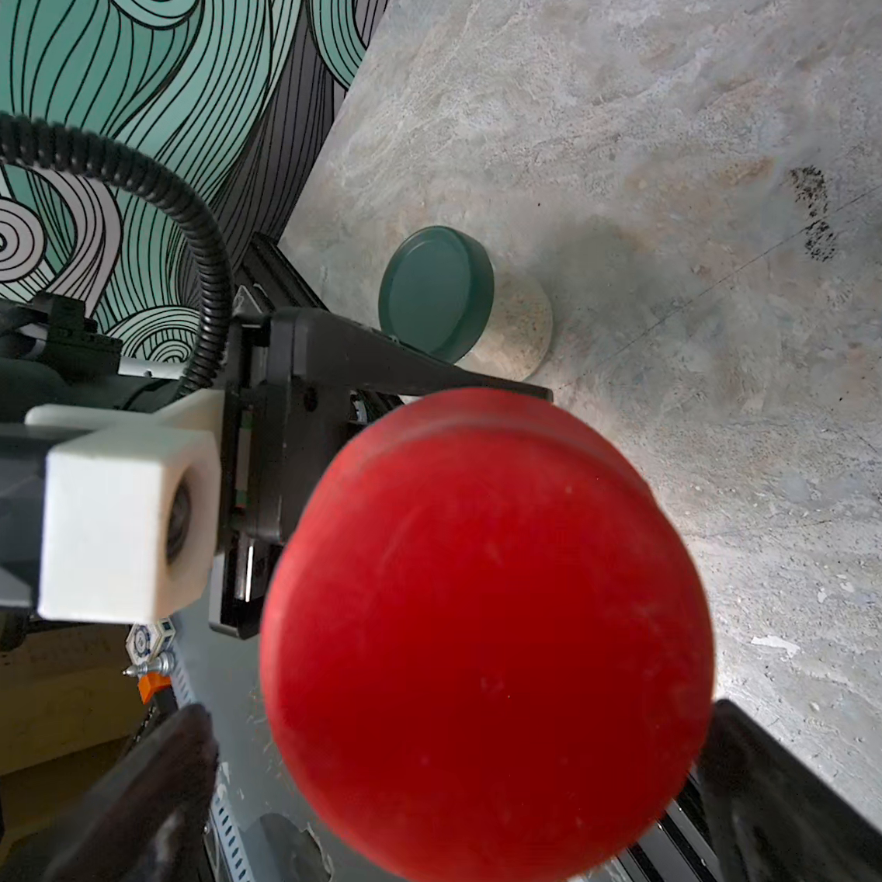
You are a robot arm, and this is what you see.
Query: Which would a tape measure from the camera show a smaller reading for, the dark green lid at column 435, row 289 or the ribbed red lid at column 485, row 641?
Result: The ribbed red lid.
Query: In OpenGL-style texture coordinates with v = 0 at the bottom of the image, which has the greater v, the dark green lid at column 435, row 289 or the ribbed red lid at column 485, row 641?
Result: The dark green lid.
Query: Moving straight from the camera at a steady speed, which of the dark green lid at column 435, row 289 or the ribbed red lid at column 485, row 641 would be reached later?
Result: The dark green lid.
